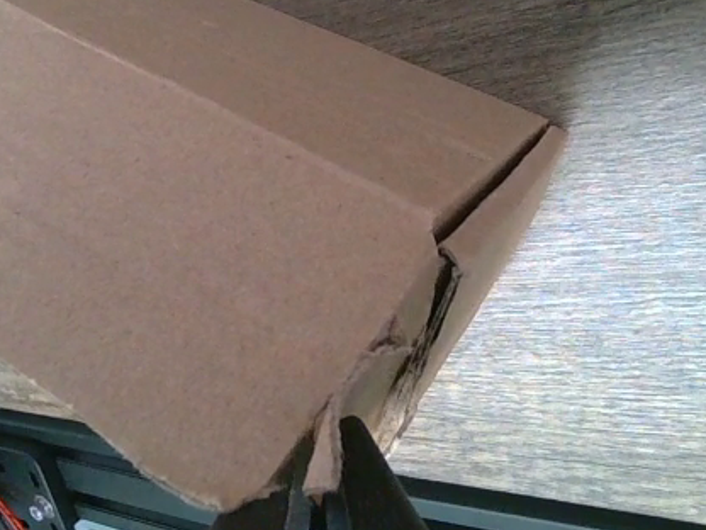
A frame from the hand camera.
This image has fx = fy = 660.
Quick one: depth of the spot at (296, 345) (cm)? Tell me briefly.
The depth is 9 cm.
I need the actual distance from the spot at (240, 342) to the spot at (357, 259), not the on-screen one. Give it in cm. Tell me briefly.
2 cm or so.
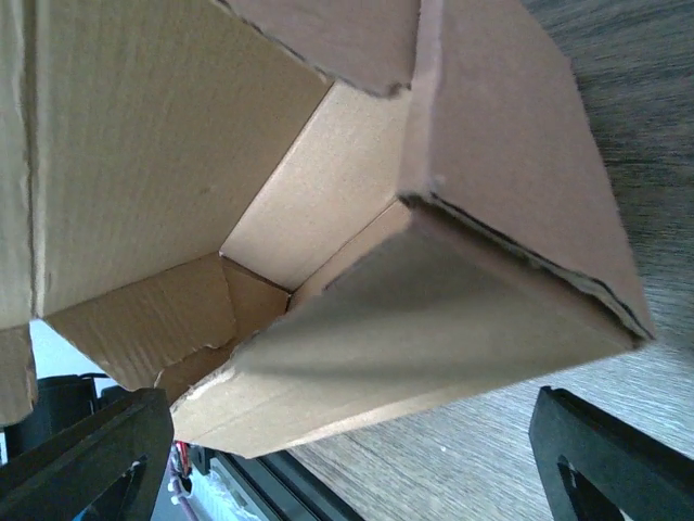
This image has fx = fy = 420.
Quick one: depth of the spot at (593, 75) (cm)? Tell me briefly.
The depth is 12 cm.
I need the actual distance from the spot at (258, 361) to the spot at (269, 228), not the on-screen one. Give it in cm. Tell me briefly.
12 cm or so.
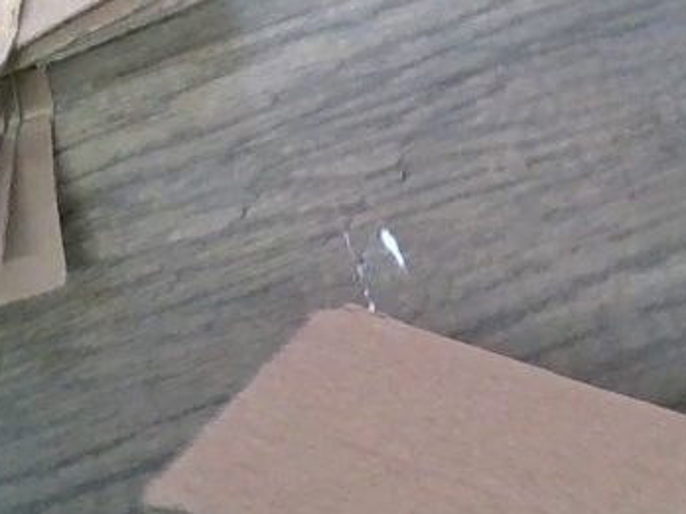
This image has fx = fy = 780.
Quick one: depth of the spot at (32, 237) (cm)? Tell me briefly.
The depth is 20 cm.
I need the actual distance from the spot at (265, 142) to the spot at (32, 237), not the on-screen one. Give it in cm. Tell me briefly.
7 cm or so.
